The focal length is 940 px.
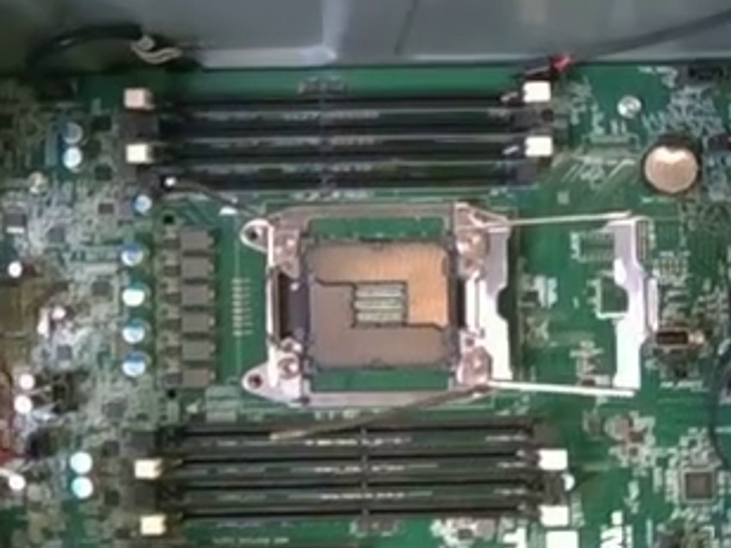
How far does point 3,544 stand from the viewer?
1.151 ft

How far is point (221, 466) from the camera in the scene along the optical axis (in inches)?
13.87

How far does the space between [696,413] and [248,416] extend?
0.560 feet

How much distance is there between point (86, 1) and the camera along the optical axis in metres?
0.274

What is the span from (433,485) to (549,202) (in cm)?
11.6

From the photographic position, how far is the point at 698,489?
36.1 cm

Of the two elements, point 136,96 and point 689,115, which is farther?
point 689,115

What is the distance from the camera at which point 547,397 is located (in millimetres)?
360

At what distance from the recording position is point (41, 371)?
351 mm

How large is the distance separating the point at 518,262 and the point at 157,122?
14.6 centimetres

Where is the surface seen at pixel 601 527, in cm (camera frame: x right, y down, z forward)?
(8.9, 9.6, 36.0)

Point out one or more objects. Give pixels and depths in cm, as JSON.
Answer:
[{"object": "motherboard", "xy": [608, 454], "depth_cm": 36.1}, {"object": "CPU socket", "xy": [371, 302], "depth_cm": 35.7}]

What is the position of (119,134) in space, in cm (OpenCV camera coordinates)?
(-9.5, -5.4, 35.4)

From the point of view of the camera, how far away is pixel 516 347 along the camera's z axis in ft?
1.168

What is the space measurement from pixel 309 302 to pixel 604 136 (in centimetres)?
13.0

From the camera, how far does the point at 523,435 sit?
1.171ft
